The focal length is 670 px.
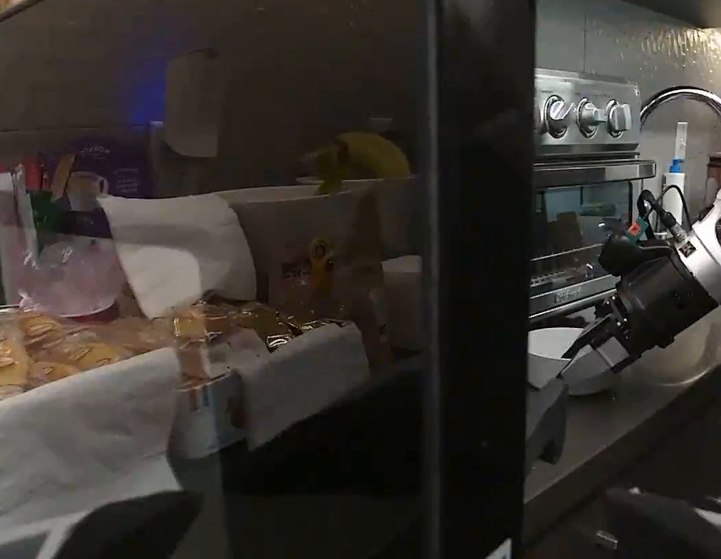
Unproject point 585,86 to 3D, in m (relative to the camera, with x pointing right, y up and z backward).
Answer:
(0.286, 0.250, -0.837)

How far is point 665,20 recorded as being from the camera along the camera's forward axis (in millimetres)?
1820

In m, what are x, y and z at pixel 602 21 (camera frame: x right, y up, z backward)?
(0.590, 0.641, -1.593)

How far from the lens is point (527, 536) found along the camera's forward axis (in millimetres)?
500

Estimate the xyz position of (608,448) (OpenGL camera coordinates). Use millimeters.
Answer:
(228, -153, -582)

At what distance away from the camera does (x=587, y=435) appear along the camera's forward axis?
0.602 m

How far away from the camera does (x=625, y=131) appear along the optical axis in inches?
35.64

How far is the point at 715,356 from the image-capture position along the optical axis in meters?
0.814

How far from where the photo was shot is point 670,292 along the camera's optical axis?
0.589 m

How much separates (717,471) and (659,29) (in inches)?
54.95

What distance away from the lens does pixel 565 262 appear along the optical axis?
0.865m

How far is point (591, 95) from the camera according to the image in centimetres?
84.5

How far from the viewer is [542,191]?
80.6 cm
